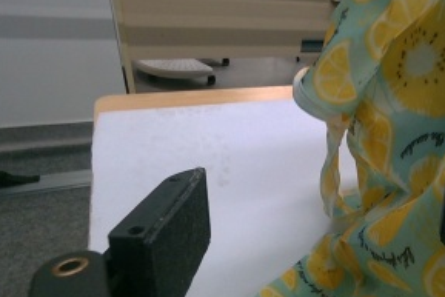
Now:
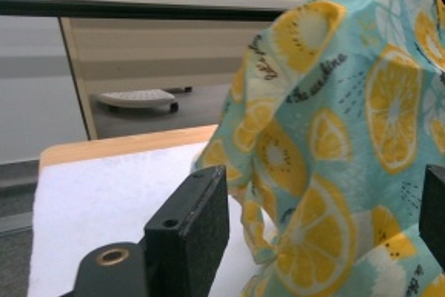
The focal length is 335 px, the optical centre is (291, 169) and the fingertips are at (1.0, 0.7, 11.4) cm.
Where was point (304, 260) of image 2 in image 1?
out of view
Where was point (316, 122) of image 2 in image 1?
out of view
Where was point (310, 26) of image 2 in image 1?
out of view
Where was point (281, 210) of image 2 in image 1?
[401, 142]
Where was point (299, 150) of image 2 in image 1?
out of view
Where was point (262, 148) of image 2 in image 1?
[400, 54]
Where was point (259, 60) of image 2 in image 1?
out of view
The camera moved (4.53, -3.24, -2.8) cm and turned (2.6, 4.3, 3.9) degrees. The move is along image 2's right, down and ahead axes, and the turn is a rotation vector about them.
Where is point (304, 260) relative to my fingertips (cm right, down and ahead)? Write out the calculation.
Same point in image 1: out of view, so can't triangulate
Depth by eye ≈ 12.4 cm
Right of the camera = (x − centre x) × depth / focal length = (304 − 291) × 12.4 / 335 = 0.5 cm
Down from the camera = (y − centre y) × depth / focal length = (260 − 169) × 12.4 / 335 = 3.4 cm
Offset = (right, down, depth) − fingertips = (0.5, 3.4, 12.4) − (1.0, 0.7, 11.4) = (-0.5, 2.7, 1.0) cm
If I closed now, would that point be between the fingertips? no
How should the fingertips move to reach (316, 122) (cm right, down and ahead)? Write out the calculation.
Same point in image 1: out of view, so can't triangulate
Depth by eye ≈ 12.1 cm
Right of the camera = (x − centre x) × depth / focal length = (316 − 291) × 12.1 / 335 = 0.9 cm
Down from the camera = (y − centre y) × depth / focal length = (122 − 169) × 12.1 / 335 = -1.7 cm
Offset = (right, down, depth) − fingertips = (0.9, -1.7, 12.1) − (1.0, 0.7, 11.4) = (-0.1, -2.4, 0.7) cm
If I closed now, would that point be between the fingertips? no
